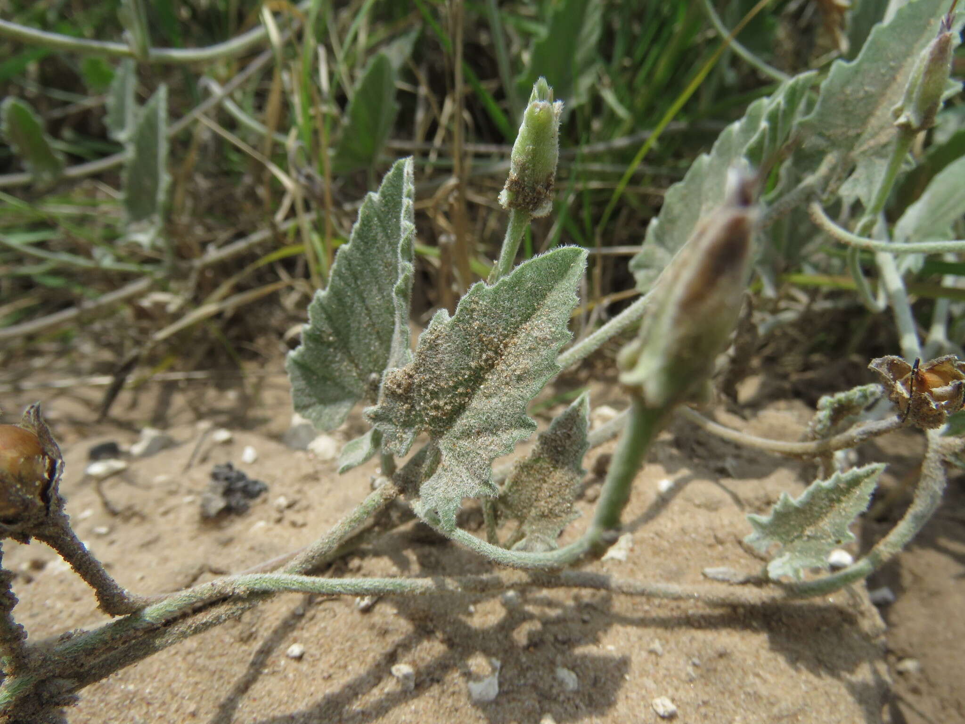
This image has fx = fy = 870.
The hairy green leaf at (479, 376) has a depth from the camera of 0.094 meters.
